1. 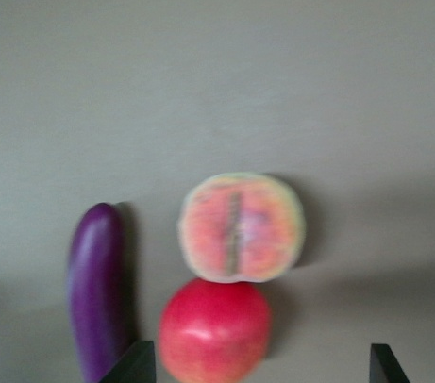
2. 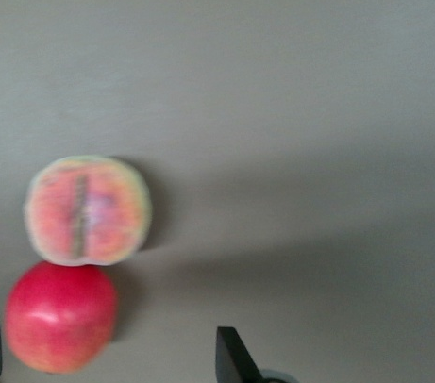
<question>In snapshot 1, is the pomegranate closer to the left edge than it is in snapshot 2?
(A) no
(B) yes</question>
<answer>A</answer>
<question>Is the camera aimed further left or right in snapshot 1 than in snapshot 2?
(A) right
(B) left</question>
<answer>B</answer>
